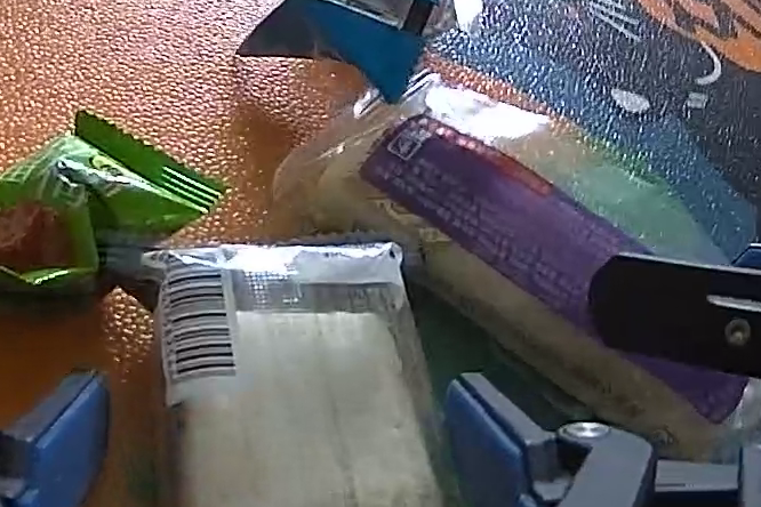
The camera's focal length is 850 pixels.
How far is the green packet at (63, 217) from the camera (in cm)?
17.2
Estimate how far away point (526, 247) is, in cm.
18.7
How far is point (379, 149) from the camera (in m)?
0.20
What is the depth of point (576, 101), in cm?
28.7
